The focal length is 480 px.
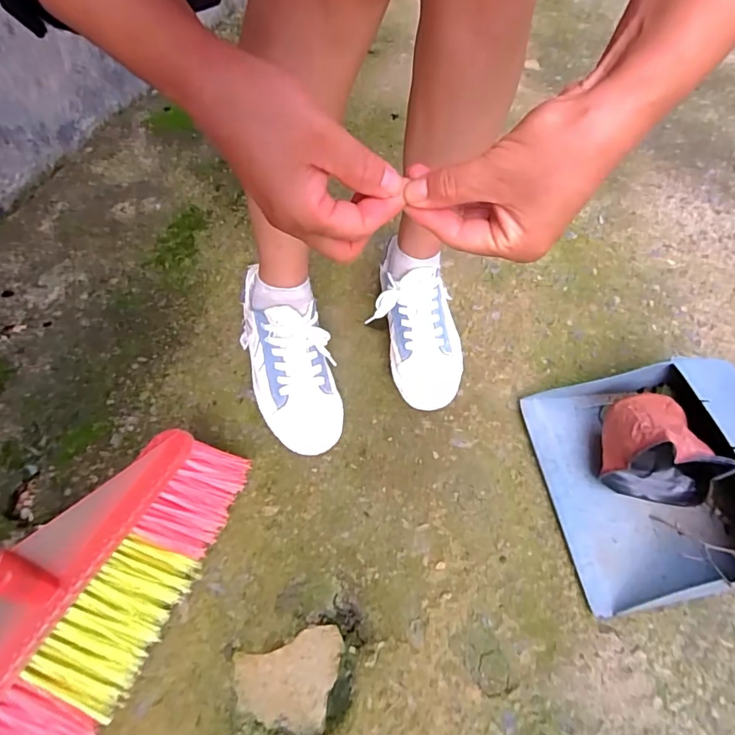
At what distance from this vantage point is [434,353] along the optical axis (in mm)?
601

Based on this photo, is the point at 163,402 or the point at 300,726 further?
the point at 163,402

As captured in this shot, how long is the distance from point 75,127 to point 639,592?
1018mm

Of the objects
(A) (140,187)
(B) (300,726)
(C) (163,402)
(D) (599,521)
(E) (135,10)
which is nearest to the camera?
(E) (135,10)

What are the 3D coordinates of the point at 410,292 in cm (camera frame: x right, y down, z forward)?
(5.4, -9.5, 59.4)

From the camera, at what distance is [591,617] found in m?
0.484

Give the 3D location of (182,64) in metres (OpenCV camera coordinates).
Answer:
(-0.084, -0.138, 0.211)

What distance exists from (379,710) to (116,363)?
48.0 centimetres

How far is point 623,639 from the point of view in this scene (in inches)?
18.77

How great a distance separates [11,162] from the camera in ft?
2.252

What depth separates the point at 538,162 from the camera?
8.69 inches

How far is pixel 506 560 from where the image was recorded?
1.694 feet

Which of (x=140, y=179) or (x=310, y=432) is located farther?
(x=140, y=179)

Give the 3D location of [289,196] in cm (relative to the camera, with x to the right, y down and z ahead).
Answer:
(-3.8, -8.3, 22.8)

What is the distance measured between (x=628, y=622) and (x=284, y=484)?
37.9 centimetres

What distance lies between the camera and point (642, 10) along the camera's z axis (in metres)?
0.200

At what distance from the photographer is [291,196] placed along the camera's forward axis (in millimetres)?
229

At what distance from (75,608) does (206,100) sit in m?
0.395

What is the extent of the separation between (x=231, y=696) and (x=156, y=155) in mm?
799

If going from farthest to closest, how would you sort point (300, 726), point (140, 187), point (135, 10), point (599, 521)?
point (140, 187) > point (599, 521) > point (300, 726) > point (135, 10)

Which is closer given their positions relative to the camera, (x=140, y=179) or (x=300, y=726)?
(x=300, y=726)

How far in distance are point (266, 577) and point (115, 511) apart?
0.162 m

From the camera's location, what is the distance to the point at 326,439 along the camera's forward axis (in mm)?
567
